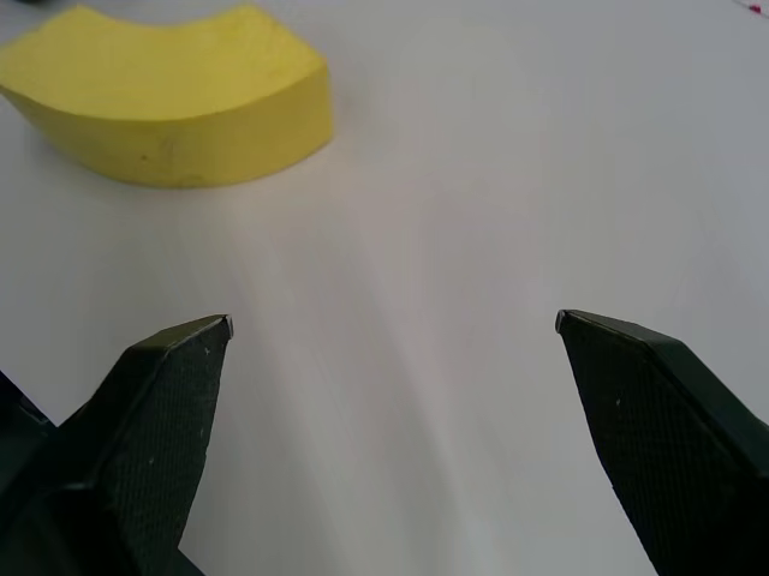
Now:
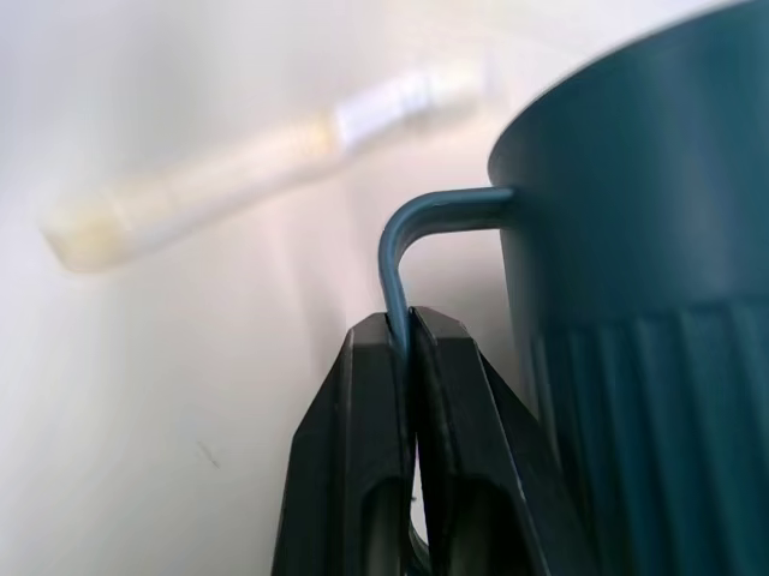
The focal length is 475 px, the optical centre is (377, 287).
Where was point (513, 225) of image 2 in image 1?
out of view
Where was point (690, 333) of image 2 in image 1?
out of view
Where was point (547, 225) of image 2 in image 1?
out of view
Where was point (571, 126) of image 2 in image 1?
out of view
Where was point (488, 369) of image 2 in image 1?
on the gripper
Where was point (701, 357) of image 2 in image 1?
out of view
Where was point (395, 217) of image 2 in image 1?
out of view
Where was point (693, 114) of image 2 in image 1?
out of view
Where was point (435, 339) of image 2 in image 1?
on the gripper
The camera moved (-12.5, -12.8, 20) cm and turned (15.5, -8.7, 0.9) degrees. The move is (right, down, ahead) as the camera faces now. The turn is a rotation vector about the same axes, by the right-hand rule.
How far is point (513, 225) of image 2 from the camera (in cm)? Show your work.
Same point in image 1: out of view, so can't triangulate
Estimated depth ~ 8.7 cm
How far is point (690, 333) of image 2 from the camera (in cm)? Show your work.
Same point in image 1: out of view, so can't triangulate
Estimated depth ~ 6.6 cm
